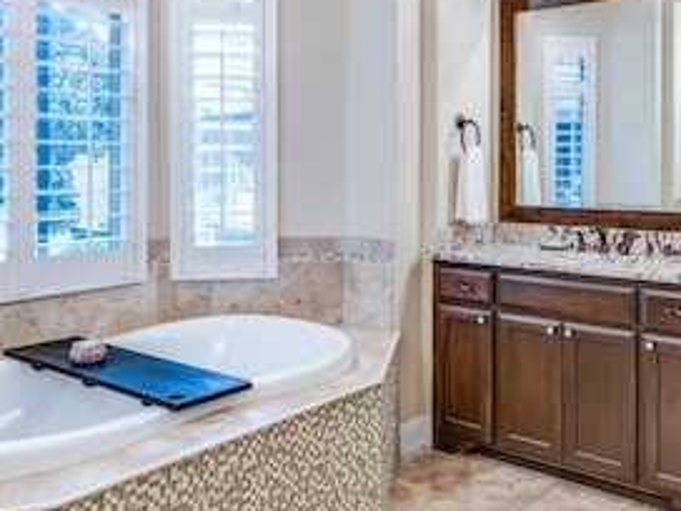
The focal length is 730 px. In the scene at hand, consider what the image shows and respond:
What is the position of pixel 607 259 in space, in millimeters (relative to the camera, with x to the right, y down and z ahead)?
(1208, 10, 3255)

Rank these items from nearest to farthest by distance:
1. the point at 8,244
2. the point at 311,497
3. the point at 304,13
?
the point at 311,497 < the point at 8,244 < the point at 304,13

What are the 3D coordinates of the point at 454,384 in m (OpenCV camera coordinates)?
(0.55, 0.60, 3.52)

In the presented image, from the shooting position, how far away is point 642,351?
2.87 metres

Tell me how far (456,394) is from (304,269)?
0.94 m

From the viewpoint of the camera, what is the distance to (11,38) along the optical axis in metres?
2.86

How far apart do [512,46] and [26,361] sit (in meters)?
2.66

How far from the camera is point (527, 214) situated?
3.72 metres

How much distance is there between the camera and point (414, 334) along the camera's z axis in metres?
3.63

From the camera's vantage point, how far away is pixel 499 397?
132 inches

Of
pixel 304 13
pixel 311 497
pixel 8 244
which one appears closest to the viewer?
pixel 311 497

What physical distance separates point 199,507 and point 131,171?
1685 mm

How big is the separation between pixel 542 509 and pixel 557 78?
79.2 inches

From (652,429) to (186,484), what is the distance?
1808mm

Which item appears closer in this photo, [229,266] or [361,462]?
[361,462]

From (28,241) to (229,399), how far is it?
118 cm

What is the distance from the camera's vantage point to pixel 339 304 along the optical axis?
12.0ft

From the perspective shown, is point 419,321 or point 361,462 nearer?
point 361,462

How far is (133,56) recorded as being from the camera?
3.27 m

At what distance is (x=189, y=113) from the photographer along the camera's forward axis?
3428 millimetres

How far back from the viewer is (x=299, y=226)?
3.63 m

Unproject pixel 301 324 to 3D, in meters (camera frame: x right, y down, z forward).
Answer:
(-0.16, 0.29, 3.27)
